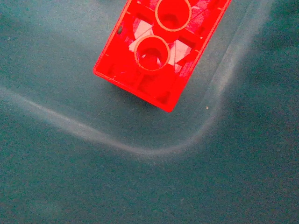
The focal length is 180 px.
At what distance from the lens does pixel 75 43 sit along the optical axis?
0.285ft

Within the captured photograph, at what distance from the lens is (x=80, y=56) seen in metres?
0.087

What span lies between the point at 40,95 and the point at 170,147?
68 millimetres

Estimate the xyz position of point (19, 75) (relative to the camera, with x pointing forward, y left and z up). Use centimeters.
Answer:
(8.8, 6.1, 1.9)

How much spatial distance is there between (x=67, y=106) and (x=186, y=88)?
5.9 cm

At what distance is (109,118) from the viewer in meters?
0.090

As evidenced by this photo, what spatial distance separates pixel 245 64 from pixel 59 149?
3.64 inches

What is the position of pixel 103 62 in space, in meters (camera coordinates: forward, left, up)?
(0.065, 0.015, 0.018)

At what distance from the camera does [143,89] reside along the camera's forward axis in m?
0.074

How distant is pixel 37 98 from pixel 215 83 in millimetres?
88

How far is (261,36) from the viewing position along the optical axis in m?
0.087

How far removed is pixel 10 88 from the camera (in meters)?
0.088

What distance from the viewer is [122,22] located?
0.064 meters

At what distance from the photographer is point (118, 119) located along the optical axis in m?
0.090
